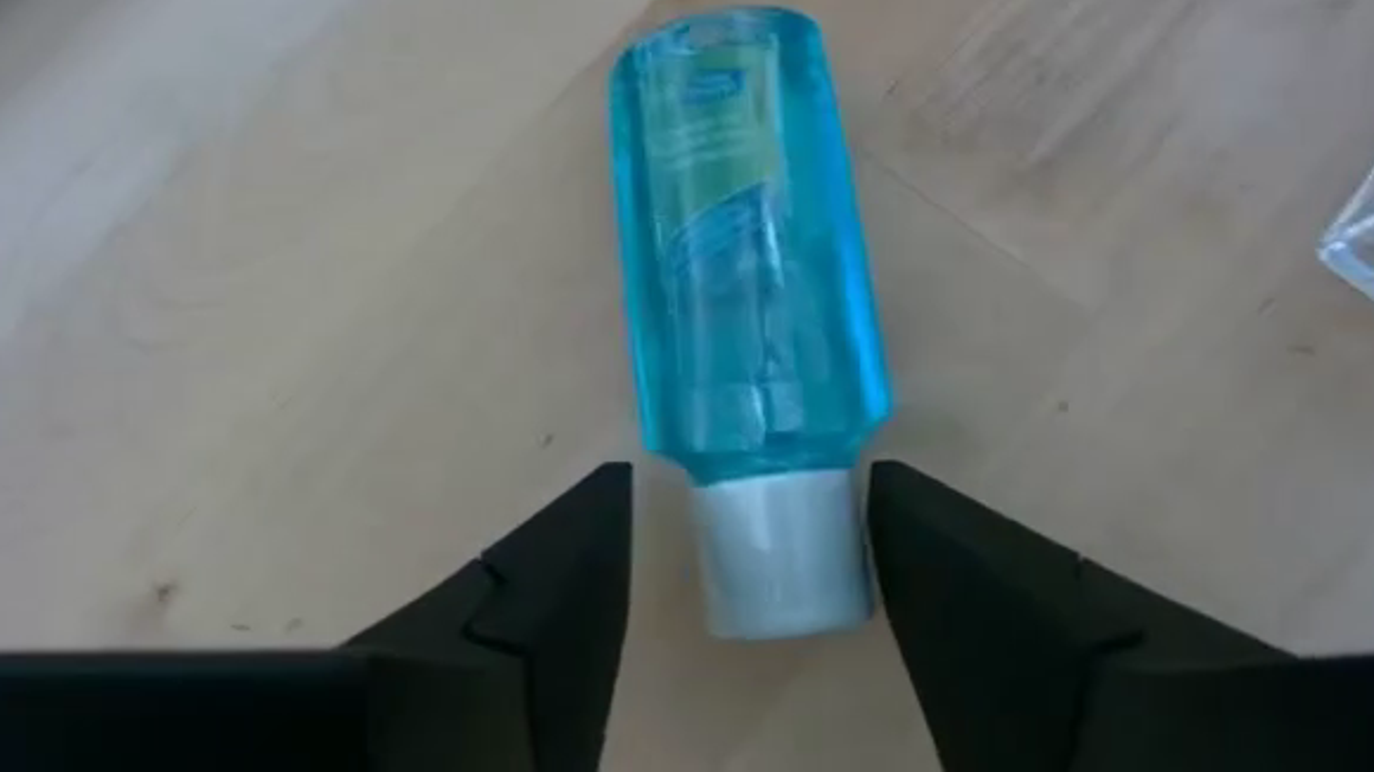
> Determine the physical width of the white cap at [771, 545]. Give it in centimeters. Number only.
2
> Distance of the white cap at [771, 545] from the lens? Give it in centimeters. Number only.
9
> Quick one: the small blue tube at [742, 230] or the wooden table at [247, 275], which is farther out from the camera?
wooden table
